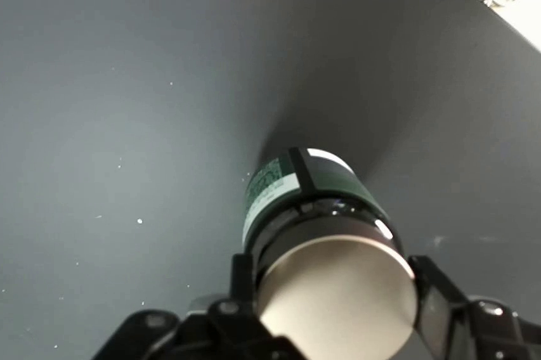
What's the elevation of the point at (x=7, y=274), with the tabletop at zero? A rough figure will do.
About 0 cm
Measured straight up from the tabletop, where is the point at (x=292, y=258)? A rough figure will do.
About 14 cm
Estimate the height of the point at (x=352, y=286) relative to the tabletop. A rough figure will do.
About 14 cm
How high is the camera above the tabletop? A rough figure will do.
About 27 cm
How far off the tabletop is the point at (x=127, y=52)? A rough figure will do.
About 0 cm
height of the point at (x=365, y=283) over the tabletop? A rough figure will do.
About 14 cm
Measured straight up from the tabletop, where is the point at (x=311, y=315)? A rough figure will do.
About 14 cm
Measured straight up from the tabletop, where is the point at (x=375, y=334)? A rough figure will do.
About 14 cm
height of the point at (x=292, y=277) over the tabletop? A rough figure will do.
About 14 cm
